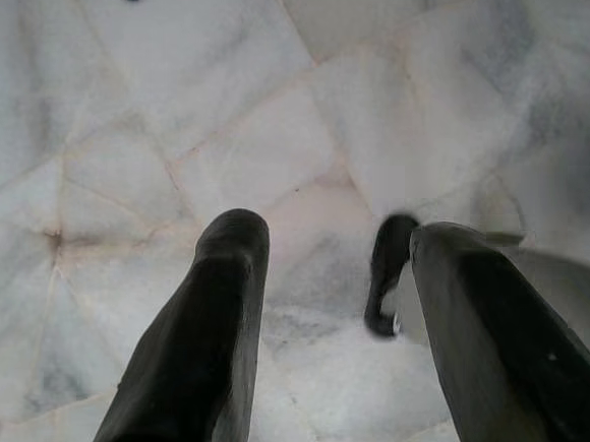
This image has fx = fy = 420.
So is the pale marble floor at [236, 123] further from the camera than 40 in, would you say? no
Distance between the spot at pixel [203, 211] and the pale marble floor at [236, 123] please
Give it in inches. 5.9 in
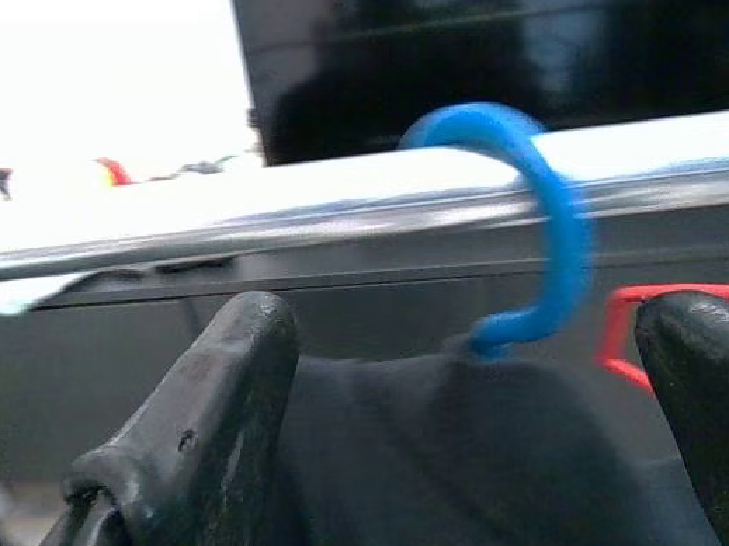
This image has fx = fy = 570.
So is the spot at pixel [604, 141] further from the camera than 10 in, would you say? no
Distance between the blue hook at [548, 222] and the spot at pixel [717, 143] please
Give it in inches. 1.8 in
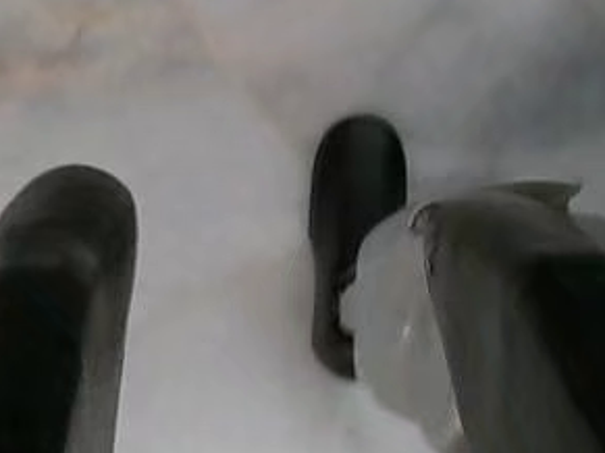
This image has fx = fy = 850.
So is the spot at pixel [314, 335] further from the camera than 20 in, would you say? yes
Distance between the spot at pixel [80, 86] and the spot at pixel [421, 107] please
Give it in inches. 10.1 in
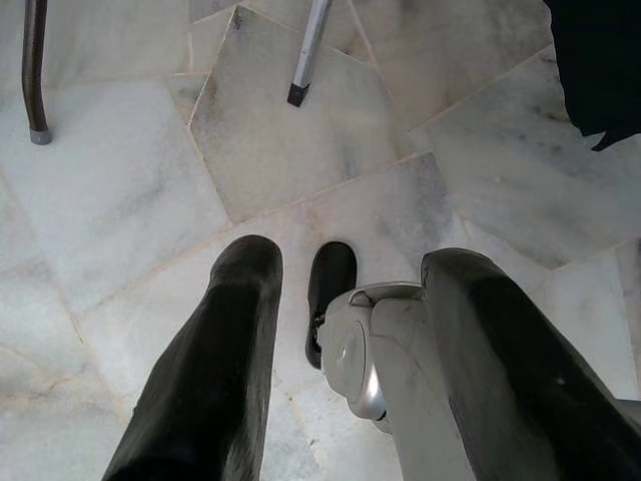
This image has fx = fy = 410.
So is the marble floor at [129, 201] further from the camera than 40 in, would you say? no
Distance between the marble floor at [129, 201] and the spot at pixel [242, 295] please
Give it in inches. 24.9 in
